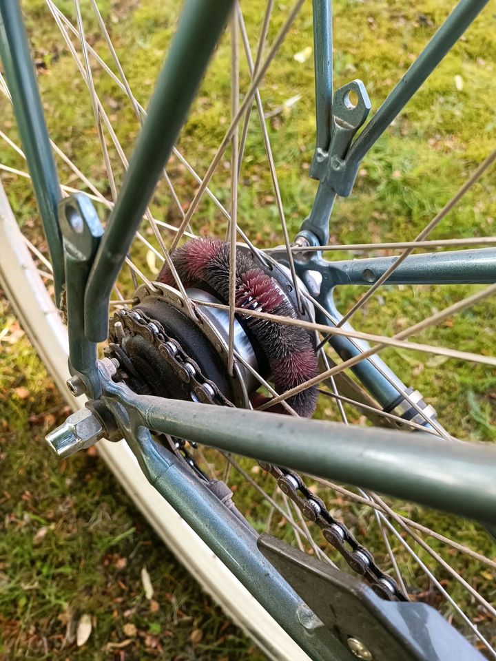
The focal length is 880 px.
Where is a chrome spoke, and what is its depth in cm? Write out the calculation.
Location: (266, 142)
Endpoints: (241, 16), (299, 308)
Span in pixels = √((299 − 241)² + (308 − 16)²) = 298 px
True span ≈ 14.2 cm
Depth = focal length × true span / span in pixels = 880 × 14.2 / 298 = 41.9 cm
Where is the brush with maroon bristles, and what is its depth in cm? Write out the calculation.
Location: (257, 297)
Endpoints: (192, 239), (316, 402)
Span in pixels = √((316 − 192)² + (402 − 239)²) = 205 px
True span ≈ 9.6 cm
Depth = focal length × true span / span in pixels = 880 × 9.6 / 205 = 41.2 cm
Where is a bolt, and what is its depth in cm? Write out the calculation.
Location: (75, 434)
Endpoints: (50, 449), (98, 420)
Span in pixels = √((98 − 50)² + (449 − 420)²) = 56 px
True span ≈ 2.5 cm
Depth = focal length × true span / span in pixels = 880 × 2.5 / 56 = 39.3 cm
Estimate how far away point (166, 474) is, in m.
0.40
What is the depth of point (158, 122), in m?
0.28
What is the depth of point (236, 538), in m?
0.38
